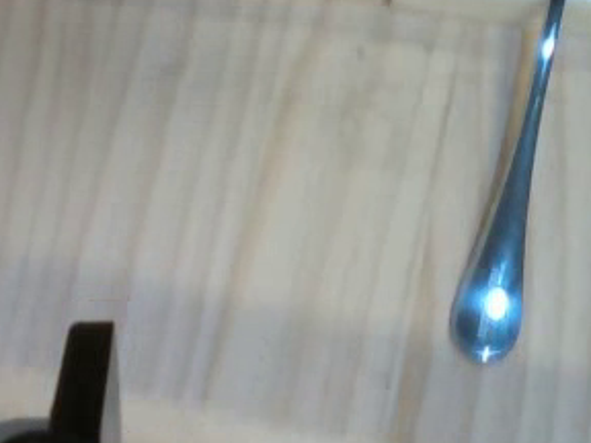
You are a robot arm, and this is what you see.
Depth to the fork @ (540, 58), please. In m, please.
0.436 m
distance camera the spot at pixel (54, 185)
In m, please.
0.436 m
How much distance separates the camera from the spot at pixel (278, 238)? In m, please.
0.431 m
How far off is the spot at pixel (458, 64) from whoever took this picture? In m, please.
0.447 m
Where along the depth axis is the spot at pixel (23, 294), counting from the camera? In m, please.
0.425 m
